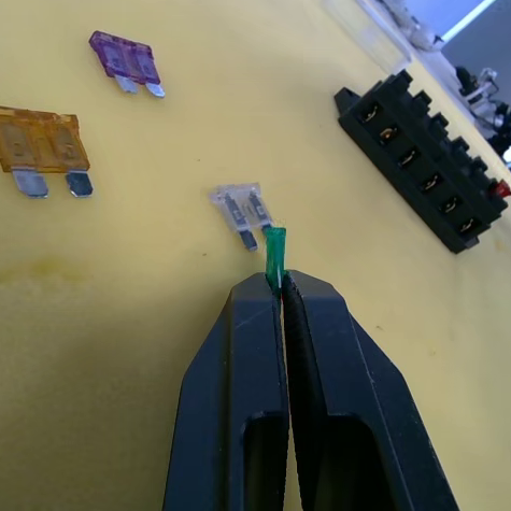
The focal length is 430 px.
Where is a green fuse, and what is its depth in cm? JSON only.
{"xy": [275, 254], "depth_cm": 10.5}
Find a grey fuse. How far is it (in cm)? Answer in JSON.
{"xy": [243, 210], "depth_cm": 12.5}
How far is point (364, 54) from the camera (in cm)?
35.4
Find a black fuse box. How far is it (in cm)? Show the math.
Position in the image: (422, 155)
Endpoints: (367, 91), (487, 229)
Apparent span = sqrt((487 - 367)**2 + (229 - 91)**2) = 183 px
Actual span ~ 9.2 cm
Distance from the camera = focal length * actual span / apparent span = 430 * 9.2 / 183 = 21.6 cm
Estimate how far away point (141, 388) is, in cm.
8.0
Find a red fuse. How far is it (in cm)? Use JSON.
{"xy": [500, 190], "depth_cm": 21.4}
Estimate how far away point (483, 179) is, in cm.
21.1
